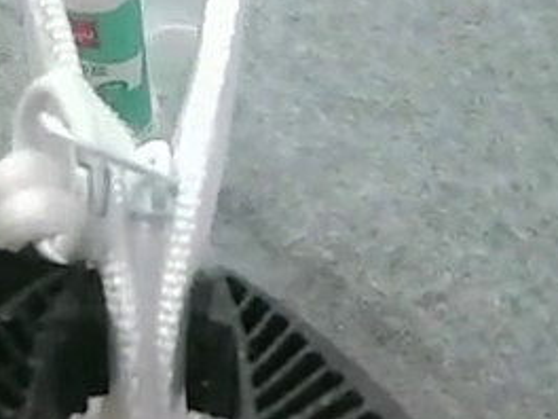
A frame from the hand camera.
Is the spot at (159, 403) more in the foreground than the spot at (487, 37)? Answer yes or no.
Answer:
Yes.
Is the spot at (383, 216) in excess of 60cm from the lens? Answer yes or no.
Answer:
No.
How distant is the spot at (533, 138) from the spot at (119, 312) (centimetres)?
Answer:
28.2cm.
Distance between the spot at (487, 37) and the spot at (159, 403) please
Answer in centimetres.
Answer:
30.8cm.
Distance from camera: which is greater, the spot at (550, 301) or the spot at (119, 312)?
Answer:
The spot at (550, 301).
